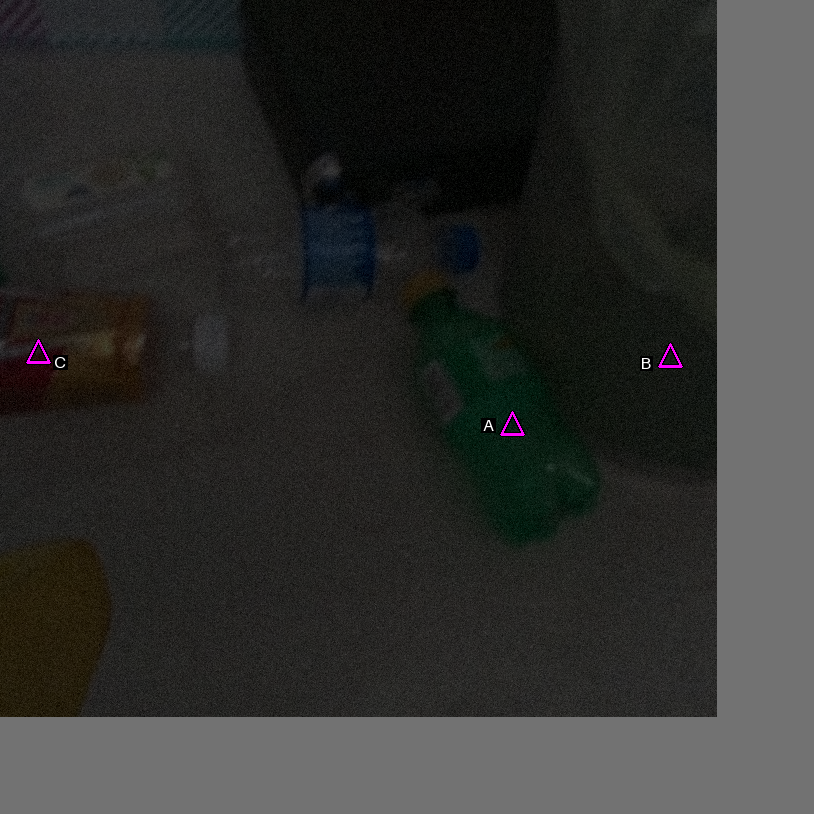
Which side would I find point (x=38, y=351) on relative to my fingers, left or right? left
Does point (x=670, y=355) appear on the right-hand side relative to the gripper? yes
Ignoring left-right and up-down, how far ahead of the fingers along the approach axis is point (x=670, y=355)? 220 mm
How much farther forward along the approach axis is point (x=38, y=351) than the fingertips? 230 mm
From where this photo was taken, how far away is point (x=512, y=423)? 371 mm
